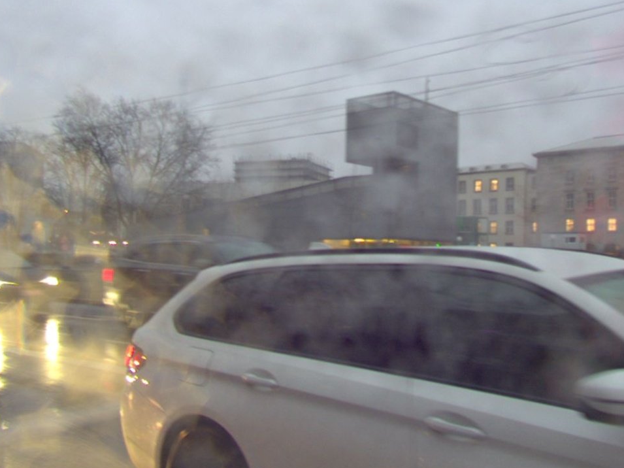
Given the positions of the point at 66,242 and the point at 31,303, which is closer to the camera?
the point at 31,303

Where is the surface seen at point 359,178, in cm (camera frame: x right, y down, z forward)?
(375, -419, 5079)

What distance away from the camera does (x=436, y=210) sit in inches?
2084

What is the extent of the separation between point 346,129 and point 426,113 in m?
6.65

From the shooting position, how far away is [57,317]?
50.3ft

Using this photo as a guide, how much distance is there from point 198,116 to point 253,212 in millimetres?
41593

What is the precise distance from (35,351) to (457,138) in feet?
150

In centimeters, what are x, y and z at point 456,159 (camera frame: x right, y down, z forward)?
(1246, -625, 5540)

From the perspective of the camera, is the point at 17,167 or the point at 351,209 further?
the point at 351,209

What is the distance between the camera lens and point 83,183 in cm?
7944

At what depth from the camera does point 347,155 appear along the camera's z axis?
170ft

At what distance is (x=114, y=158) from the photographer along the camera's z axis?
7423cm

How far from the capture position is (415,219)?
5078 centimetres

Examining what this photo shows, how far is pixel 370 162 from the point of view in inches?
1982

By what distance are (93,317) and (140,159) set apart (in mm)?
68207

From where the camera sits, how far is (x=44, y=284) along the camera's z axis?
51.2 ft

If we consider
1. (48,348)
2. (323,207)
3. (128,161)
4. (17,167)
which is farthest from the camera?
(128,161)

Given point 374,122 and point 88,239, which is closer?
point 374,122

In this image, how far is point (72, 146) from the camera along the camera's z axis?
72418 mm

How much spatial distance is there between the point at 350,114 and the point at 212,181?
847 inches

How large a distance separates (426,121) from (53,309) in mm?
41116

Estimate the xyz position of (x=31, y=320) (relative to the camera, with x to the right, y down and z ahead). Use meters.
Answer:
(-6.50, 1.96, 15.45)

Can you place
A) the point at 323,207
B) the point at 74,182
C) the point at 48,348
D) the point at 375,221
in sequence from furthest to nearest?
the point at 74,182
the point at 323,207
the point at 375,221
the point at 48,348
